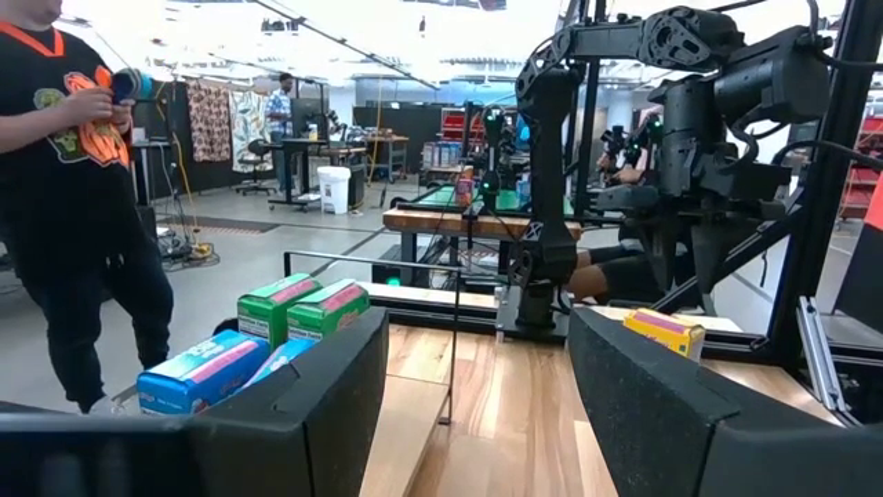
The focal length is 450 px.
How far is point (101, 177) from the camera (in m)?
1.36
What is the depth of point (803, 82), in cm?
36.9
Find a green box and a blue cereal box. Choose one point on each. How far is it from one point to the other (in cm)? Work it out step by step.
Green box: at (333, 305), depth ≈ 38.1 cm
Blue cereal box: at (197, 378), depth ≈ 26.1 cm
Gap across the image ≈ 5.8 cm
Depth gap = 38.1 - 26.1 = 12.0 cm
Total distance = sqrt(gap across the image^2 + depth gap^2) = sqrt(5.8^2 + 12.0^2) = 13.3 cm
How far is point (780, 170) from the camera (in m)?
0.38
